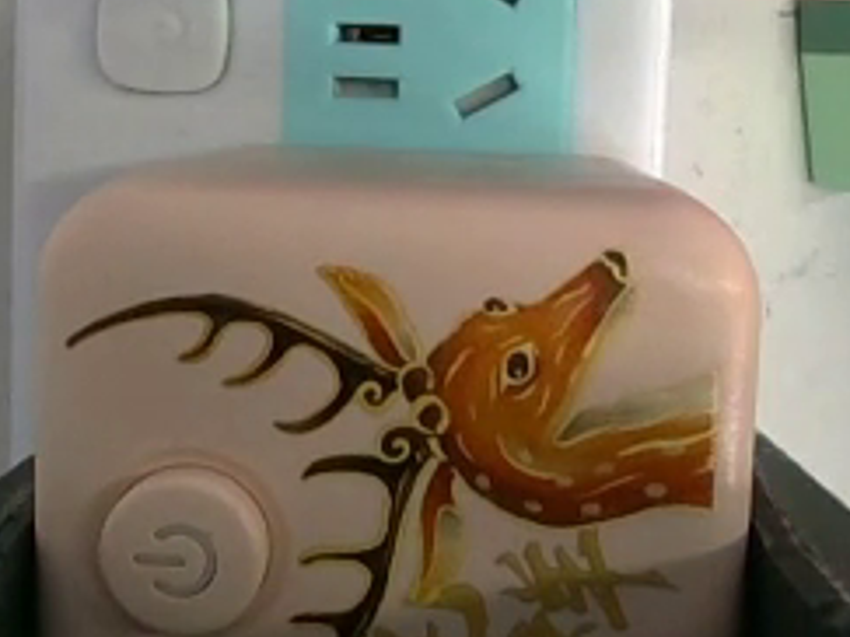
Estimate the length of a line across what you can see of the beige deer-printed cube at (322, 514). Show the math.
Physical size ≈ 5.3 cm
Opposite edges: (35, 504), (745, 530)
Apparent size = √((745 − 35)² + (530 − 504)²) = 710 px
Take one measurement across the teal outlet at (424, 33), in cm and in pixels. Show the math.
Physical size ≈ 3.0 cm
Opposite edges: (288, 28), (574, 39)
Apparent size = √((574 − 288)² + (39 − 28)²) = 286 px
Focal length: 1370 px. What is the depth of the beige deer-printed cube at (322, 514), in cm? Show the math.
Distance from the camera = focal length × physical size / apparent size = 1370 × 5.3 / 710 = 10.2 cm
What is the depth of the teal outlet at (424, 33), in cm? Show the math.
Distance from the camera = focal length × physical size / apparent size = 1370 × 3.0 / 286 = 14.4 cm
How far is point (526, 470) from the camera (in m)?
0.10
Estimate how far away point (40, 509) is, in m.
0.10
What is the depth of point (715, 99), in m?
0.28
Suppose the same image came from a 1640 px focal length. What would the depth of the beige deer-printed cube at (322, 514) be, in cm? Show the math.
Distance from the camera = focal length × physical size / apparent size = 1640 × 5.3 / 710 = 12.2 cm
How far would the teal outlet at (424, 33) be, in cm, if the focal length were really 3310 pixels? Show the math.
Distance from the camera = focal length × physical size / apparent size = 3310 × 3.0 / 286 = 34.7 cm
